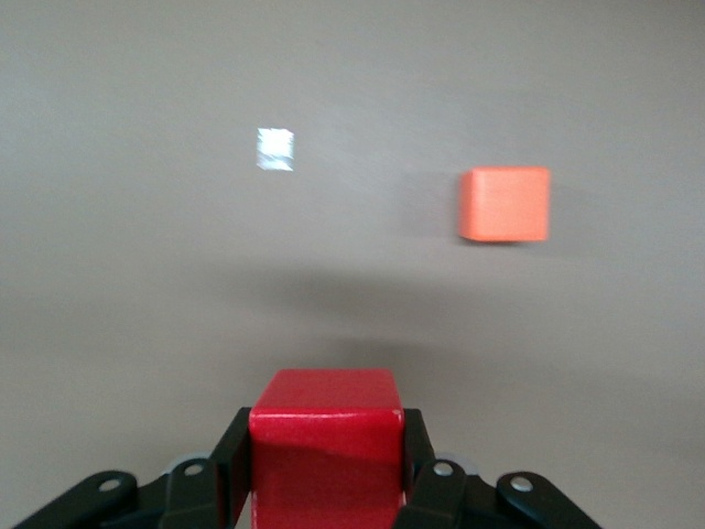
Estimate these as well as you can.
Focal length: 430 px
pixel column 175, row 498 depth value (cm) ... 10.0
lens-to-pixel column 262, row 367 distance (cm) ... 35.9
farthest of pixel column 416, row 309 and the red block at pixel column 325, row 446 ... pixel column 416, row 309
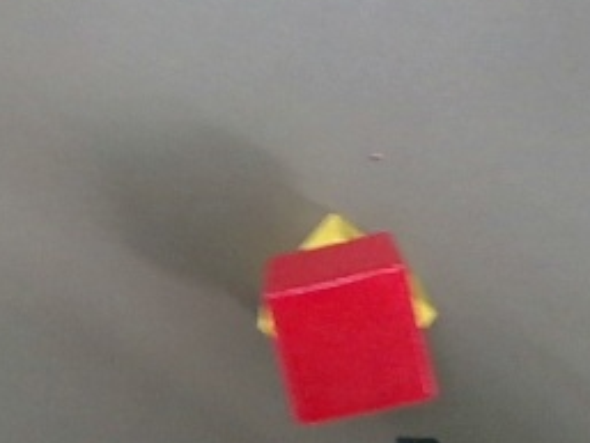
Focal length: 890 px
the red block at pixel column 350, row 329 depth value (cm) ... 30.6
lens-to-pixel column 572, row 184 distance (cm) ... 39.9
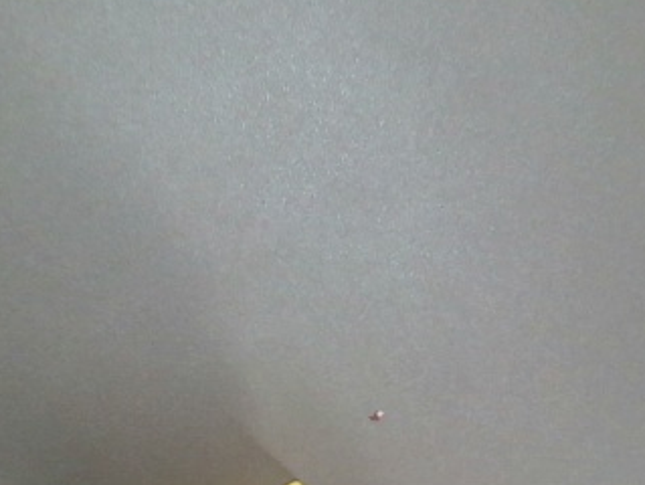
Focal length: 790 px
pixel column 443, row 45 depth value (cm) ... 24.3
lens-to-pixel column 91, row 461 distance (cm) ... 22.7
